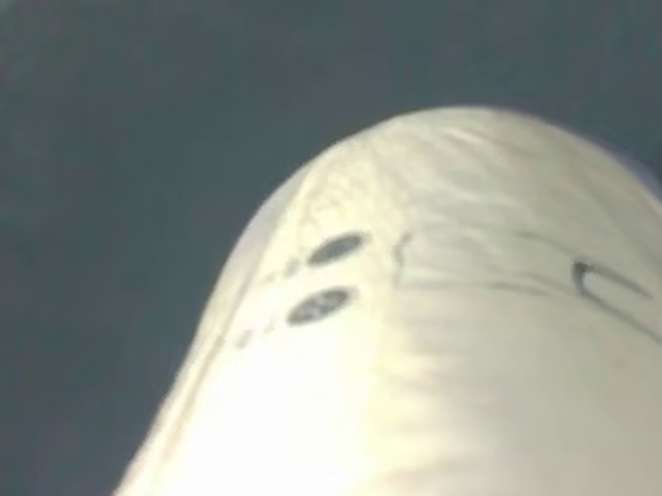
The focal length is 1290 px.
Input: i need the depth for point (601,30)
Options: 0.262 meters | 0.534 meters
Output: 0.262 meters
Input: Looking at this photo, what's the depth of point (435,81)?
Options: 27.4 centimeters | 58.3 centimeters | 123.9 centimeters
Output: 27.4 centimeters
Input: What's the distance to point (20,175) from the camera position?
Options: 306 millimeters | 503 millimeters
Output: 306 millimeters
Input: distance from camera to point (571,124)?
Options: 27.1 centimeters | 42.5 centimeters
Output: 27.1 centimeters
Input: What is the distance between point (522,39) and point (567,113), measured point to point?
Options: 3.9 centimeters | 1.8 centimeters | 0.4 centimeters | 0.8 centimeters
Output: 1.8 centimeters
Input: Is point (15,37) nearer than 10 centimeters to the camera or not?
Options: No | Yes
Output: No
